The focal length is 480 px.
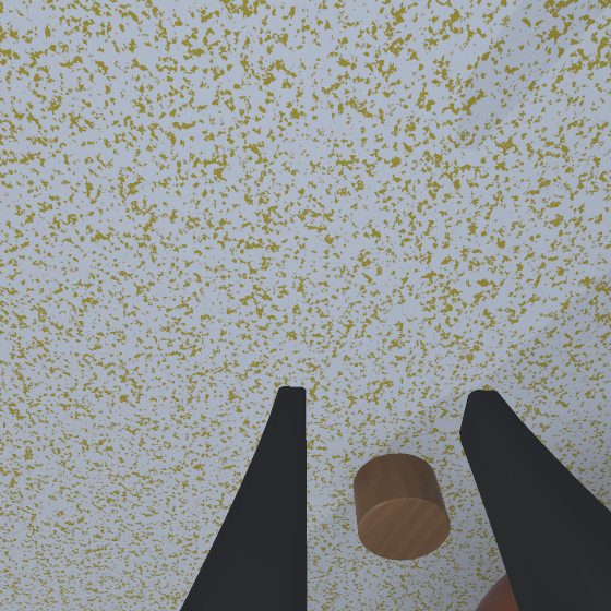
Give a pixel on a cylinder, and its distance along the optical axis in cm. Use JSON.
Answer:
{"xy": [399, 507], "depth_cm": 16.1}

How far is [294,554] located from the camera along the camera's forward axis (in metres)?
0.070

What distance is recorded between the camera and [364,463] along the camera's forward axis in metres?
0.181

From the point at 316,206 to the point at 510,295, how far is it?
67mm

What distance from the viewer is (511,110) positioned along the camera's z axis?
0.125 m

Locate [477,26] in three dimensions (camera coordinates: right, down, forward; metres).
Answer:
(0.042, -0.068, 0.116)

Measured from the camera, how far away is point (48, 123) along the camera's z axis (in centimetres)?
12.7

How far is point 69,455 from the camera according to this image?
0.181 m

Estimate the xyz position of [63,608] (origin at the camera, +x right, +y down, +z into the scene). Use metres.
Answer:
(-0.114, 0.142, 0.224)

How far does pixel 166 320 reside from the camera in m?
0.154

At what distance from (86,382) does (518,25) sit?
0.166 m

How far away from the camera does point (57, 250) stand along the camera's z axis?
0.470 feet

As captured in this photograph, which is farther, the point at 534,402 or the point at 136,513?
the point at 136,513

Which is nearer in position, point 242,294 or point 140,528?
point 242,294

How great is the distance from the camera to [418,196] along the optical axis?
13.5 centimetres

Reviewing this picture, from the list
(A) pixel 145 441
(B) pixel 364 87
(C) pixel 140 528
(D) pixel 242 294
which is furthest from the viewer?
(C) pixel 140 528

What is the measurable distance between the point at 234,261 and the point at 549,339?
0.344 feet

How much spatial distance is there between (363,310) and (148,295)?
68 millimetres
